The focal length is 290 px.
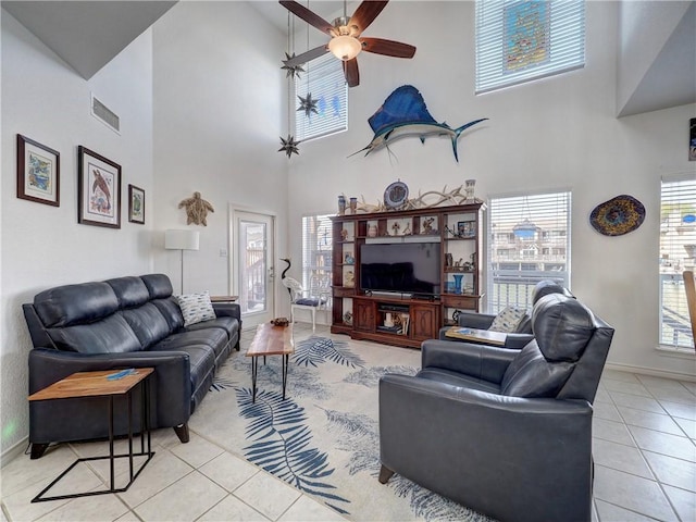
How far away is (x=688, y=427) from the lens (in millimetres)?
2244

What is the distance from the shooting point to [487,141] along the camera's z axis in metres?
4.08

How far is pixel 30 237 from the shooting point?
6.86 feet

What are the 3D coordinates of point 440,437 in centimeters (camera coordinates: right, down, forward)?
(45, 86, 143)

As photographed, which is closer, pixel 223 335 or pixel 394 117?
pixel 223 335

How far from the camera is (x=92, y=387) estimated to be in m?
1.64

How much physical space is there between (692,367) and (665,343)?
0.92 feet

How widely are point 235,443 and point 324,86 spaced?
5.98 m

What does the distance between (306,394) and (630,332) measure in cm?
369

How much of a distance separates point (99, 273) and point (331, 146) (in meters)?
4.07

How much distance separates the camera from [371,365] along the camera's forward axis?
3545mm

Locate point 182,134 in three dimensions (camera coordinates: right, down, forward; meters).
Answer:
(-2.41, -1.84, 4.27)

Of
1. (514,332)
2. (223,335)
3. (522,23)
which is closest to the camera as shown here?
(514,332)

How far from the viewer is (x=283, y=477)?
1757 millimetres

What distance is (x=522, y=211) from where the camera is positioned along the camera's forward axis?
153 inches

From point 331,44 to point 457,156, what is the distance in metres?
2.40

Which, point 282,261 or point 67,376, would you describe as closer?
point 67,376

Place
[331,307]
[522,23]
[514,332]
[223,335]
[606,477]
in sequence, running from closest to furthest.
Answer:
[606,477]
[514,332]
[223,335]
[522,23]
[331,307]

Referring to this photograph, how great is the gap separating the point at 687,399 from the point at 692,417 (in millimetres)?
428

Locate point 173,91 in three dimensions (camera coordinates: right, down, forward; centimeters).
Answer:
(-247, -239, 416)

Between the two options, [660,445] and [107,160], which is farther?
[107,160]

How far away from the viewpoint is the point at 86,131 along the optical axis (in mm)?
2691

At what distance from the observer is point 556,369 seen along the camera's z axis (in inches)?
52.2
